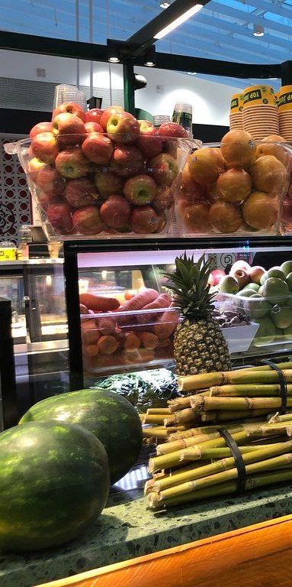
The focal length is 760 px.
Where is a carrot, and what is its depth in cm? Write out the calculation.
Location: (138, 303)
Endpoints: (120, 319), (155, 290)
Apparent size = √((155 - 120)² + (319 - 290)²) = 45 px
Real size ≈ 12.2 cm
Distance = focal length · real size / apparent size = 760 · 12.2 / 45 = 206.0 cm
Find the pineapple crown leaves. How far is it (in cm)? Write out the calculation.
Location: (191, 287)
Endpoints: (185, 252), (197, 319)
Apparent size = √((197 - 185)² + (319 - 252)²) = 68 px
Real size ≈ 17.0 cm
Distance = focal length · real size / apparent size = 760 · 17.0 / 68 = 190.0 cm
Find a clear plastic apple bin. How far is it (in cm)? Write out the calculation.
Location: (104, 183)
Endpoints: (27, 179), (180, 184)
Apparent size = √((180 - 27)² + (184 - 179)²) = 153 px
Real size ≈ 36.4 cm
Distance = focal length · real size / apparent size = 760 · 36.4 / 153 = 180.8 cm
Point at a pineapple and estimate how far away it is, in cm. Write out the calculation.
Location: (196, 319)
Endpoints: (185, 254), (205, 371)
Apparent size = √((205 - 185)² + (371 - 254)²) = 119 px
Real size ≈ 29.1 cm
Distance = focal length · real size / apparent size = 760 · 29.1 / 119 = 185.8 cm
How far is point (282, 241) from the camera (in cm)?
197.0
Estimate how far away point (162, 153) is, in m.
1.851
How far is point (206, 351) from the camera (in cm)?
179.3
